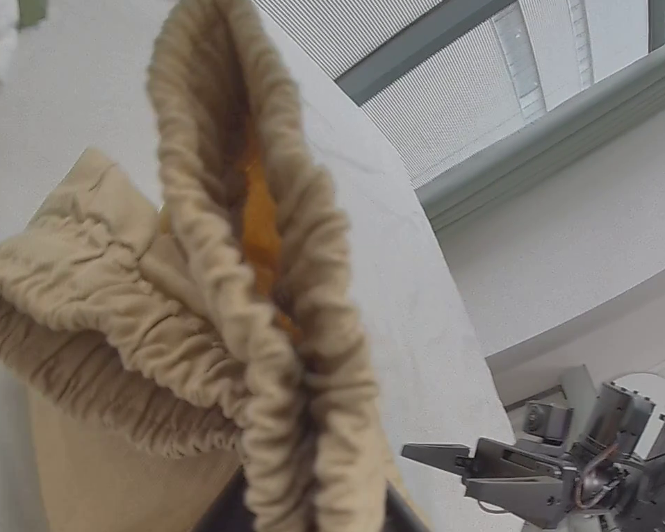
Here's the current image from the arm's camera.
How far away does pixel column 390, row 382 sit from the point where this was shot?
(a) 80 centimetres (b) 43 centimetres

b

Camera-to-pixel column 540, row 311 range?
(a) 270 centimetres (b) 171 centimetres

b

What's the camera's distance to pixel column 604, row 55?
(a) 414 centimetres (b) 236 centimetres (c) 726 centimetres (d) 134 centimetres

d

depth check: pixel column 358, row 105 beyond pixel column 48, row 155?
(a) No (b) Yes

b

